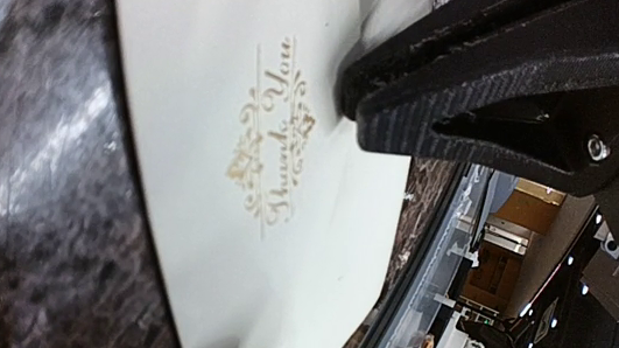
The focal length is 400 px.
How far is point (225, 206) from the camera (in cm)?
6.3
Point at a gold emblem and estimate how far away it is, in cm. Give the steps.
Pixel: (276, 117)
Endpoints: (253, 216), (295, 44)
Apparent size = √((295 − 253)² + (216 − 44)²) = 177 px
Physical size ≈ 3.1 cm
Depth = focal length × physical size / apparent size = 400 × 3.1 / 177 = 7.0 cm
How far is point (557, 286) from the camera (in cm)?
446.6
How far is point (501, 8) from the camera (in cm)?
6.2
